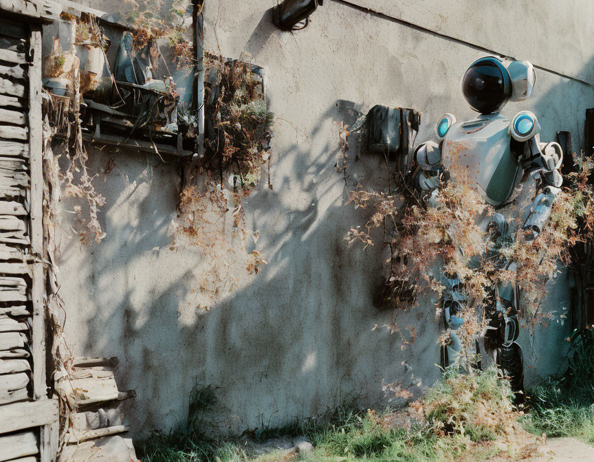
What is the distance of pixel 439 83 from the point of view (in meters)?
5.18

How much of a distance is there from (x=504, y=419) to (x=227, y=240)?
2594mm

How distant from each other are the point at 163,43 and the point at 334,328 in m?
2.65

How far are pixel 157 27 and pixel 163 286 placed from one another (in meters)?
1.76

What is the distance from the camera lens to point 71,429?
107 inches

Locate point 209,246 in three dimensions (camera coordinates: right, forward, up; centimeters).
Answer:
(-65, 379, -12)

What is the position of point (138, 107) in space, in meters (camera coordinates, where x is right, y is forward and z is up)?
(-1.00, 3.20, 0.77)

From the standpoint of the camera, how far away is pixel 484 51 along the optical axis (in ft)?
18.2

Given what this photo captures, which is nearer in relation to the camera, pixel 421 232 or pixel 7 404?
pixel 7 404

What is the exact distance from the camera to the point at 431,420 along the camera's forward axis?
13.6ft

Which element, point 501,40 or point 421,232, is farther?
point 501,40

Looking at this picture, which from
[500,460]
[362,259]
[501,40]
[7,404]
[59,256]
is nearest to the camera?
[7,404]

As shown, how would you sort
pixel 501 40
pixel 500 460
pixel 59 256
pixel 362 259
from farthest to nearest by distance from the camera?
pixel 501 40 → pixel 362 259 → pixel 500 460 → pixel 59 256

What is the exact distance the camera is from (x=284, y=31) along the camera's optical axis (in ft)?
13.6

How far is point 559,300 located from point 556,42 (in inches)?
125

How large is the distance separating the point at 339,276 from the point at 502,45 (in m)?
3.39

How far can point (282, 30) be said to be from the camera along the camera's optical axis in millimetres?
4145

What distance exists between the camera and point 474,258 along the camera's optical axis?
177 inches

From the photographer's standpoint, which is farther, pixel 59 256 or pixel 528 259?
pixel 528 259

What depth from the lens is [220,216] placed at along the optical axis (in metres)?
3.83

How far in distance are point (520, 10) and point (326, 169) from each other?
3.40 m

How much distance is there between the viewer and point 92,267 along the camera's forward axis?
3334mm

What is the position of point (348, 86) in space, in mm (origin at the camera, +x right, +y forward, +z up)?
(465, 4566, 1297)
